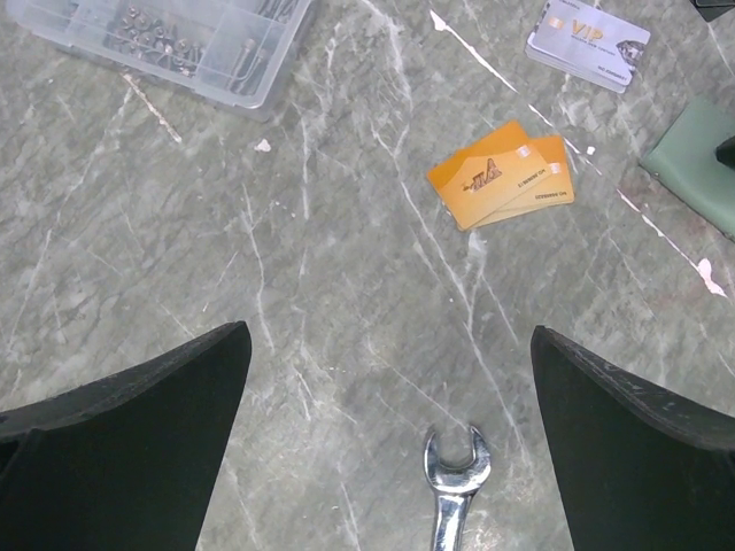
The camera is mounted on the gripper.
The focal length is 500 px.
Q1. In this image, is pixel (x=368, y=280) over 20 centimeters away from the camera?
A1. yes

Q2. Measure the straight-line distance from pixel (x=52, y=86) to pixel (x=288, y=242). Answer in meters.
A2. 0.236 meters

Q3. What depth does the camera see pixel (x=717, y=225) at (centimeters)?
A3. 36.0 centimeters

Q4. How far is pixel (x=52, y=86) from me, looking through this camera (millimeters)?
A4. 421 millimeters

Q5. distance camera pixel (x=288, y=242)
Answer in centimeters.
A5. 38.6 centimeters

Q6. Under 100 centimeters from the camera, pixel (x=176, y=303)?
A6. yes

